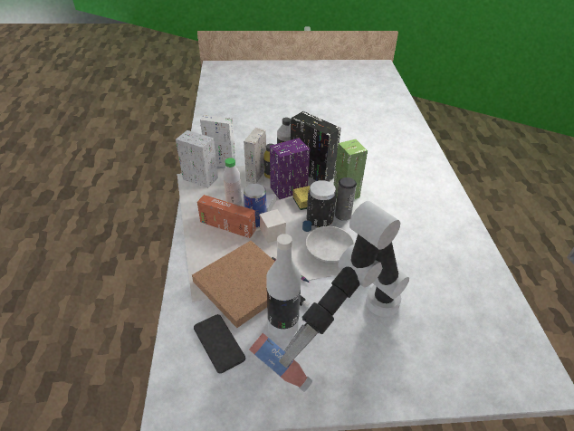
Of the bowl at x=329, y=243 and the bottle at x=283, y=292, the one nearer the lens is the bottle.
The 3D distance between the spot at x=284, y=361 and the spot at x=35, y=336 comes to 69.1 in.
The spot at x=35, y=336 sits 82.8 in from the camera.
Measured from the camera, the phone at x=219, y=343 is 40.4 in away.
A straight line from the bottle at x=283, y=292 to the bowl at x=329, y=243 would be 15.2 in long.
